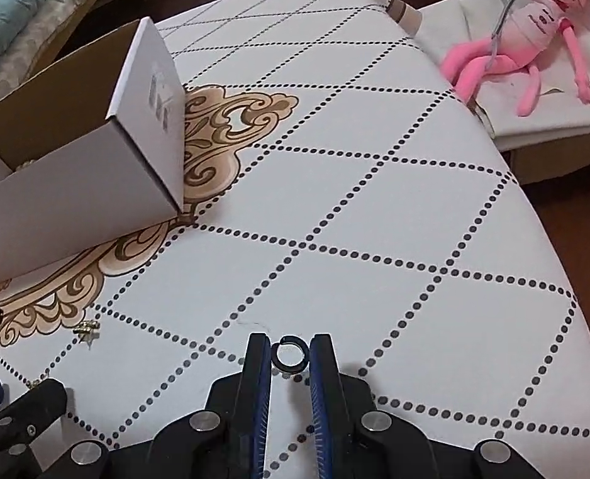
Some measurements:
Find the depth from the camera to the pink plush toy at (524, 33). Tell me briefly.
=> The depth is 20.9 in.
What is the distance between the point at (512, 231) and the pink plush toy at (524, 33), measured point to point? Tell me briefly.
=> ~24.1 in
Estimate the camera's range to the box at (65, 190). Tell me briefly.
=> 6.5 in.
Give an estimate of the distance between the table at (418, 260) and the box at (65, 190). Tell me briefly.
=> It's about 6.6 in.
